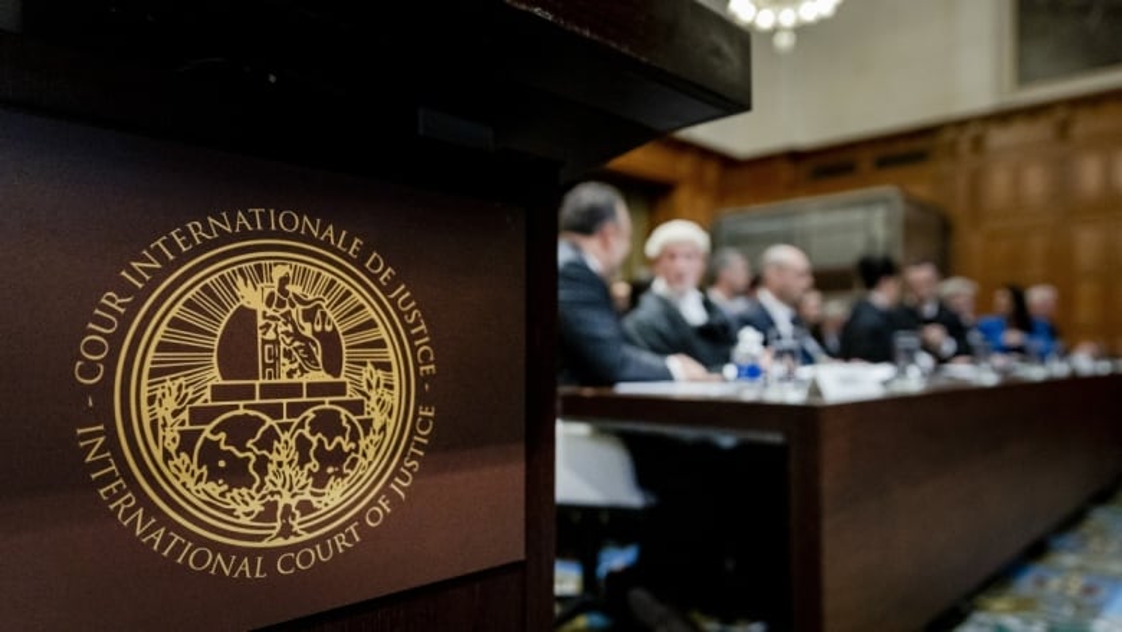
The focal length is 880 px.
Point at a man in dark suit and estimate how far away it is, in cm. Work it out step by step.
Position in the image: (593, 297)
Edges: (576, 187), (620, 380)
Apparent size = √((620 − 576)² + (380 − 187)²) = 198 px
Physical size ≈ 55.0 cm
Depth = focal length × physical size / apparent size = 880 × 55.0 / 198 = 244.4 cm
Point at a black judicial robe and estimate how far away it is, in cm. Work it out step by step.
Position in the image: (679, 333)
Edges: (625, 317), (734, 344)
Apparent size = √((734 − 625)² + (344 − 317)²) = 112 px
Physical size ≈ 38.6 cm
Depth = focal length × physical size / apparent size = 880 × 38.6 / 112 = 303.3 cm
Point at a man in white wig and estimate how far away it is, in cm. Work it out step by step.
Position in the image: (681, 300)
Edges: (668, 222), (689, 356)
Apparent size = √((689 − 668)² + (356 − 222)²) = 136 px
Physical size ≈ 47.6 cm
Depth = focal length × physical size / apparent size = 880 × 47.6 / 136 = 308.0 cm
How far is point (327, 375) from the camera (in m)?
0.961
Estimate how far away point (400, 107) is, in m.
1.023
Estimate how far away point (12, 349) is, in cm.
84.6
